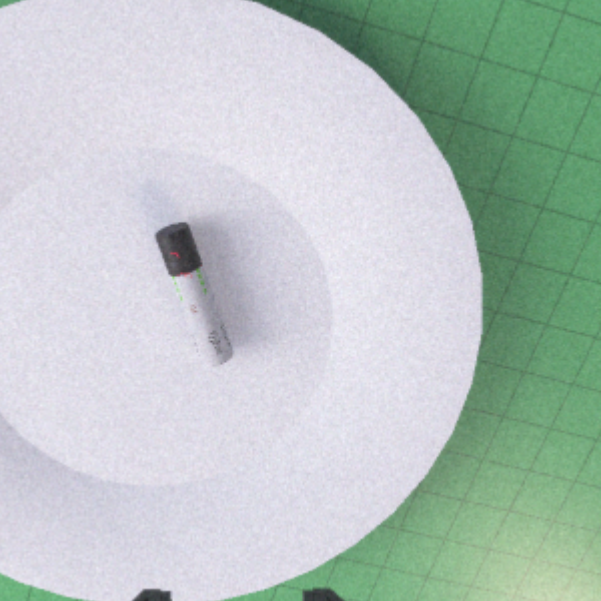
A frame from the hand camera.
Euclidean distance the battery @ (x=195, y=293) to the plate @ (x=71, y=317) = 4 centimeters
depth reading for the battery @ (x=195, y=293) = 23 centimeters
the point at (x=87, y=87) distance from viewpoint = 21 centimeters
